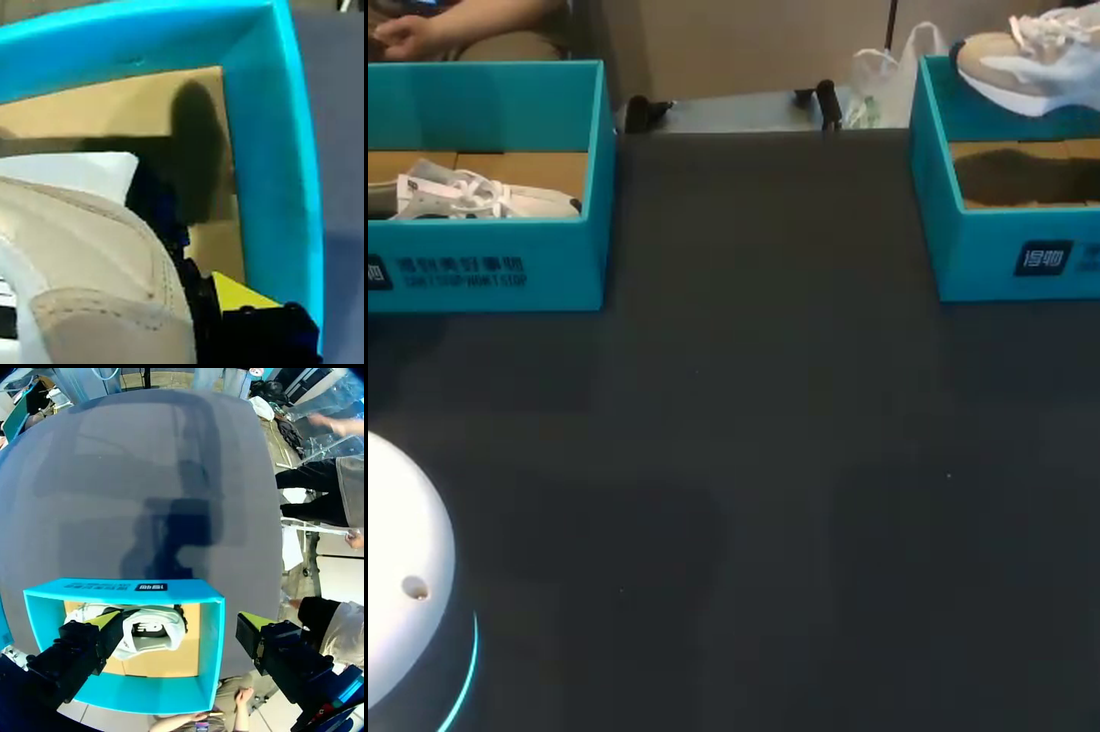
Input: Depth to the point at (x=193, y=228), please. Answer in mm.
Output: 285 millimeters
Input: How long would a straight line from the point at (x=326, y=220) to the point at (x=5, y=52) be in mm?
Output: 300 millimeters
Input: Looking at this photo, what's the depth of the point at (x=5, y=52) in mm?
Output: 138 millimeters
